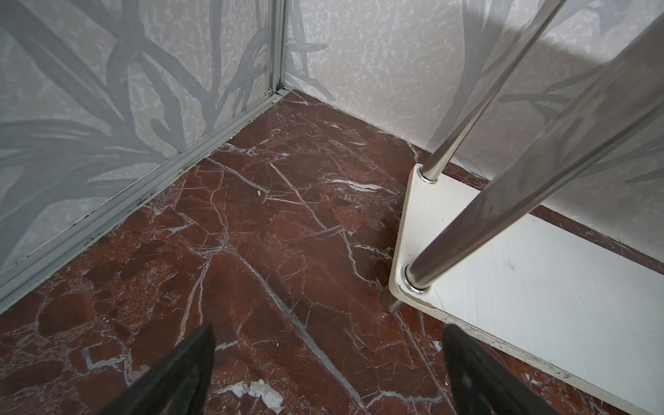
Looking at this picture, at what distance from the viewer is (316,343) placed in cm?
23.2

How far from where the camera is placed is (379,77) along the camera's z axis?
0.484m

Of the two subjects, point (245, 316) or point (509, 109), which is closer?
point (245, 316)

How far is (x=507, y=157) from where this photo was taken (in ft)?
1.593

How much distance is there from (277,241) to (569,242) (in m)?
0.394

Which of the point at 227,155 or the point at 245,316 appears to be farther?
the point at 227,155

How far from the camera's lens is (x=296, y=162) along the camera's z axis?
0.383 meters

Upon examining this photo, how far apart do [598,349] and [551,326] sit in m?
0.048

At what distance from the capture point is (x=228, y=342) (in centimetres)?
21.6

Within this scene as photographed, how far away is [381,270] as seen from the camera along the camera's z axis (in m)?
0.299

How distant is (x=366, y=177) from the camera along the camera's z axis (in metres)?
0.400

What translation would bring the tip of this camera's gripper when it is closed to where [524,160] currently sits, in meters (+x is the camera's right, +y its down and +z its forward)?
(0.106, -0.074, 0.032)

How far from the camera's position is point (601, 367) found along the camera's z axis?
0.710 feet

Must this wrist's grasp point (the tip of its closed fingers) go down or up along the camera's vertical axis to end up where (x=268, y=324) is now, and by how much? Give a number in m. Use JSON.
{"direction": "down", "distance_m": 0.060}

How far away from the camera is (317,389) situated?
211 millimetres

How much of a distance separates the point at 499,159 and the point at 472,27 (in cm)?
24.6

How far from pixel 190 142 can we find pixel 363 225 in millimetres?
334

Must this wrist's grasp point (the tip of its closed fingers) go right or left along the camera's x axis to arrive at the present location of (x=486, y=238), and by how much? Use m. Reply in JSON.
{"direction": "right", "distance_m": 0.101}

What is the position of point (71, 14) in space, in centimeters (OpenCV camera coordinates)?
(-24.5, -17.0, 22.0)

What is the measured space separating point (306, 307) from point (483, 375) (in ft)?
0.662

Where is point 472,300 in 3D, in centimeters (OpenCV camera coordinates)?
(13.8, 8.6, 22.7)

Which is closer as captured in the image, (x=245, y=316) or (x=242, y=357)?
(x=242, y=357)

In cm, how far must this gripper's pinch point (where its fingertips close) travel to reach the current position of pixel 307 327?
16.1

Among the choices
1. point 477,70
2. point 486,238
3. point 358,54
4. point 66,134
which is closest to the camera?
point 486,238

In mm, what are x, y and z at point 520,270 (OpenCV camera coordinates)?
(217, 68, 266)

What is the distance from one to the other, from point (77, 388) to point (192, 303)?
0.087 metres

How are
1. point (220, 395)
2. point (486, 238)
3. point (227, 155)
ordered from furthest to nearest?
point (227, 155), point (220, 395), point (486, 238)
